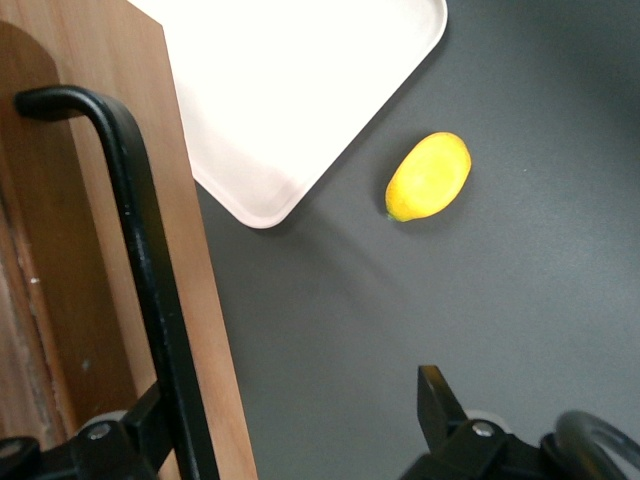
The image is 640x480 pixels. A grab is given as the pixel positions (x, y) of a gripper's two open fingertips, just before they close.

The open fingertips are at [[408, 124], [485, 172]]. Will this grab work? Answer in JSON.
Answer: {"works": true}

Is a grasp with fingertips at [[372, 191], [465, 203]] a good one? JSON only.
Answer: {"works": true}

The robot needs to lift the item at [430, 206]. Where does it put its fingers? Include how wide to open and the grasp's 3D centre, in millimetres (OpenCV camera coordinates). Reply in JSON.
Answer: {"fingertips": [[392, 154], [457, 205]], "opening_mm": 74, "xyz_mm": [91, -55, 349]}

